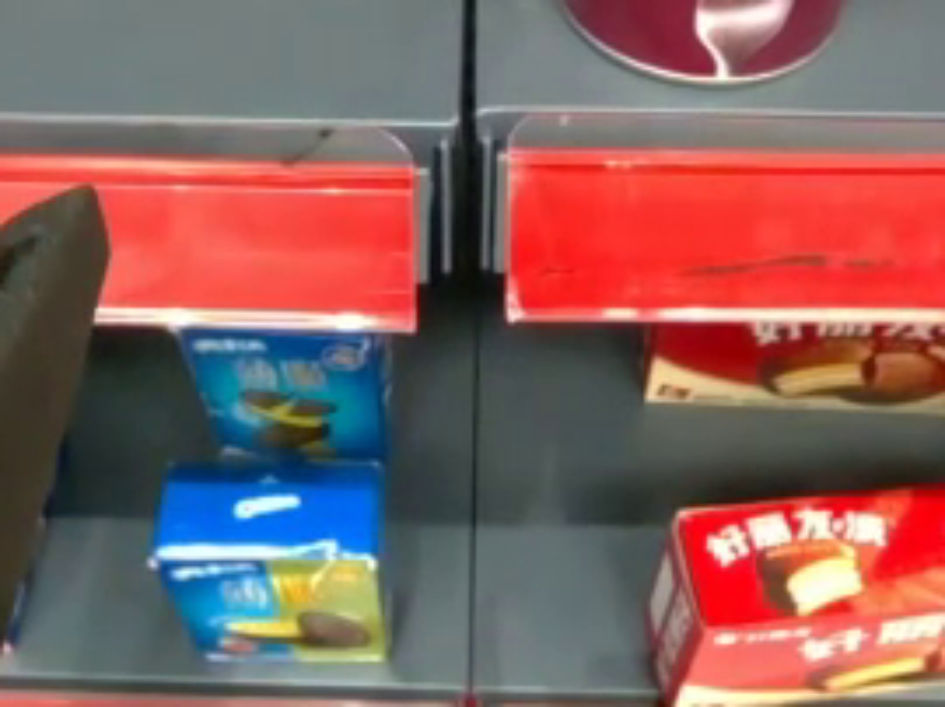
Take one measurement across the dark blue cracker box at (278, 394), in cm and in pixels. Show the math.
True span ≈ 9.7 cm
Opposite edges: (199, 393), (385, 397)
Span in pixels = sqrt((385 - 199)^2 + (397 - 393)^2) = 186 px
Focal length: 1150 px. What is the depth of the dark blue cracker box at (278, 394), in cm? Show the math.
Depth = focal length * true span / span in pixels = 1150 * 9.7 / 186 = 60.0 cm
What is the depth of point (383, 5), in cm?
27.9
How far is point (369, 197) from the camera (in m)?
0.252
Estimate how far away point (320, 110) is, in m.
0.260
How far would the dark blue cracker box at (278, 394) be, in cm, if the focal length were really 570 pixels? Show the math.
Depth = focal length * true span / span in pixels = 570 * 9.7 / 186 = 29.7 cm
